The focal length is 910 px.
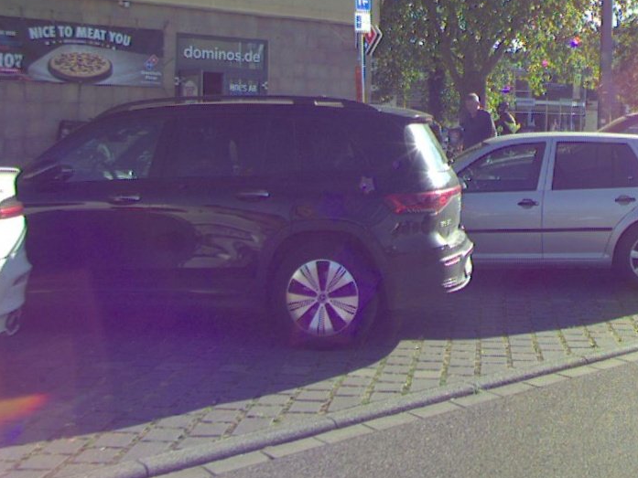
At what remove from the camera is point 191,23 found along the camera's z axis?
55.3 ft

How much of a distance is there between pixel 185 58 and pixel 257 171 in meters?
11.2

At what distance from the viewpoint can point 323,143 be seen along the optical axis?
6287mm

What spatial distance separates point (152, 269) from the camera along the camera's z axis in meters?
6.47

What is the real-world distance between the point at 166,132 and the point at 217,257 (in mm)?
943

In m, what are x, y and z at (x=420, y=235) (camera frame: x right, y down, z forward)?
(0.68, -0.02, 6.08)

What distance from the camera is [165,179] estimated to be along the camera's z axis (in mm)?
6393

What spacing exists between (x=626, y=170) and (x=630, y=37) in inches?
873

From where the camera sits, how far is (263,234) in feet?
20.8

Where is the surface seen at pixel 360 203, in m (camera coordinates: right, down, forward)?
(0.28, -0.23, 6.08)

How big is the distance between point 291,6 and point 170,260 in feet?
40.4

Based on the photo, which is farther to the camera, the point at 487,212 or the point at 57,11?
the point at 57,11

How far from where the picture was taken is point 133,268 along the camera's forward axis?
6477 mm

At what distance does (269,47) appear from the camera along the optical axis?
58.4ft

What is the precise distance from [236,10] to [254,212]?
11859 millimetres

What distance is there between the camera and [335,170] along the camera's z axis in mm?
6209

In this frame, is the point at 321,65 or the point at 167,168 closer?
the point at 167,168

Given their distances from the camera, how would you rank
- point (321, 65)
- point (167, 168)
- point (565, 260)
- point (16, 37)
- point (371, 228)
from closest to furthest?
1. point (371, 228)
2. point (167, 168)
3. point (565, 260)
4. point (16, 37)
5. point (321, 65)

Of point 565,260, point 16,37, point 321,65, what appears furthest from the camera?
point 321,65

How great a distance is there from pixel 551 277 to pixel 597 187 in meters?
1.00

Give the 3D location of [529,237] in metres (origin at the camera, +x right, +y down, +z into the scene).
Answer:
(1.96, -0.01, 8.33)

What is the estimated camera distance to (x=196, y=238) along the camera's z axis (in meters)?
7.33

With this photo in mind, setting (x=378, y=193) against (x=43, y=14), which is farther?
(x=43, y=14)
